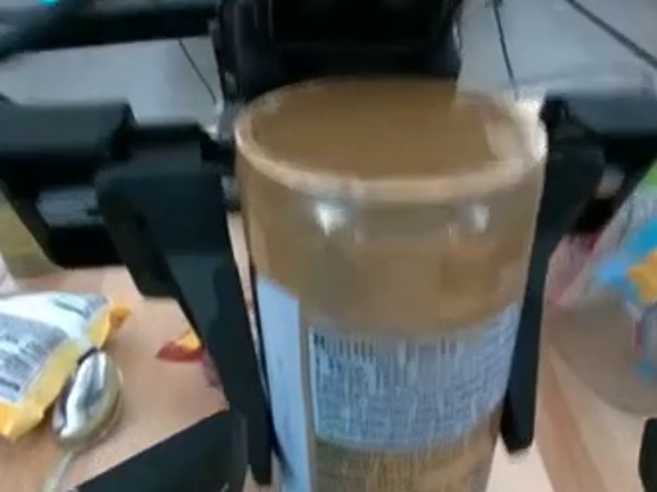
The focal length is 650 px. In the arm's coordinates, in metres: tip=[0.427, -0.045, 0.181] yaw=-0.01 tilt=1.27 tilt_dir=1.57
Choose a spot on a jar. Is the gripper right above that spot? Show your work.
Jar: pixel (386, 321)
Where the gripper would land: below the image
Error right in the image: about -0.010 m
Error up in the image: about 0.016 m
Image right, in the arm's axes = (cos(yaw), sin(yaw)) = (cos(-0.01), sin(-0.01)) = (1.000, -0.010)
Image up, in the arm's axes = (-sin(yaw), cos(yaw)) = (0.010, 1.000)
Move = error right * image right + error up * image up = -0.010 * (1.000, -0.010) + 0.016 * (0.010, 1.000) = (-0.010, 0.016) m
Target = tip + move = (0.427, -0.045) + (-0.010, 0.016) = (0.417, -0.029) m
Length of the move = sqrt((-0.010)^2 + 0.016^2) = 0.019 m
Lined up (within 0.02 m)? 0.019 < 0.02, so yes
